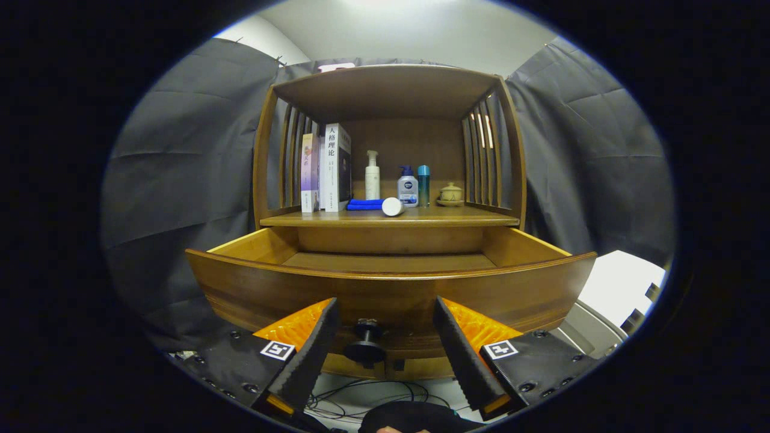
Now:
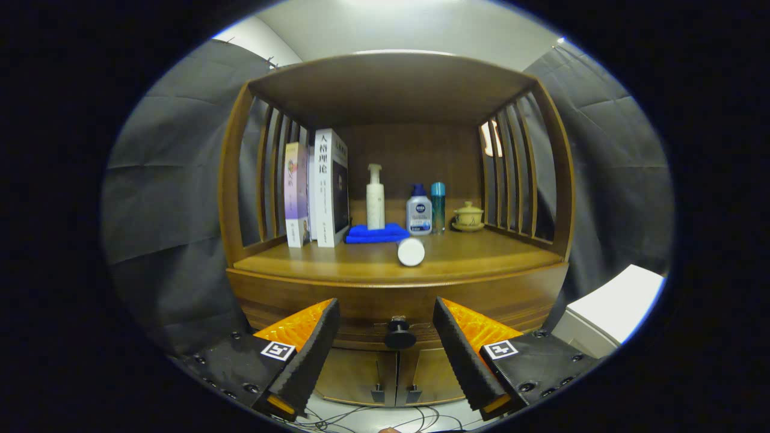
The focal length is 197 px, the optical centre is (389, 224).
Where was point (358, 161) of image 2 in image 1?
[359, 148]
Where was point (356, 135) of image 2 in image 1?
[358, 128]
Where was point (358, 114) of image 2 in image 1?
[360, 105]
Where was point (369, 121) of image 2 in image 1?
[372, 112]
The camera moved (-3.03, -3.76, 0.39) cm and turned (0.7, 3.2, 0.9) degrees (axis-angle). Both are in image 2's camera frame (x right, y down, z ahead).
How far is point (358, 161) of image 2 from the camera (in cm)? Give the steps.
In image 1: (359, 148)
Lens distortion: too large to triangulate
Estimated depth ≈ 60.0 cm
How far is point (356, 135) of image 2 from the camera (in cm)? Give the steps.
In image 1: (358, 128)
Lens distortion: too large to triangulate
Estimated depth ≈ 58.8 cm
